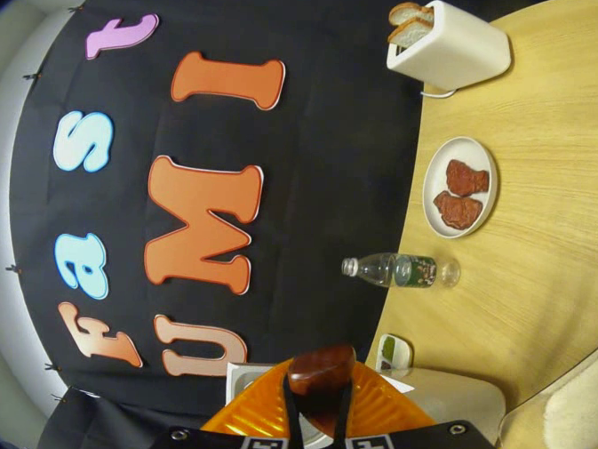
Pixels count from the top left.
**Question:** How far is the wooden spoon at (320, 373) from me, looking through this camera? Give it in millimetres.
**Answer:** About 89 millimetres.

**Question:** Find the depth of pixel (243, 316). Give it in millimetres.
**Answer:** About 802 millimetres.

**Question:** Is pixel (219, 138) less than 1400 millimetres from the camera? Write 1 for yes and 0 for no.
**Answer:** 1

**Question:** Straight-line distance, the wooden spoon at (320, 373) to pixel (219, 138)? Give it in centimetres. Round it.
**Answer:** About 71 centimetres.

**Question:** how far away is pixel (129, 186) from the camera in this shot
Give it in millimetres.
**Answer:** About 693 millimetres.

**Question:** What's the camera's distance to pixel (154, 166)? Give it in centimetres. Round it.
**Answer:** About 69 centimetres.

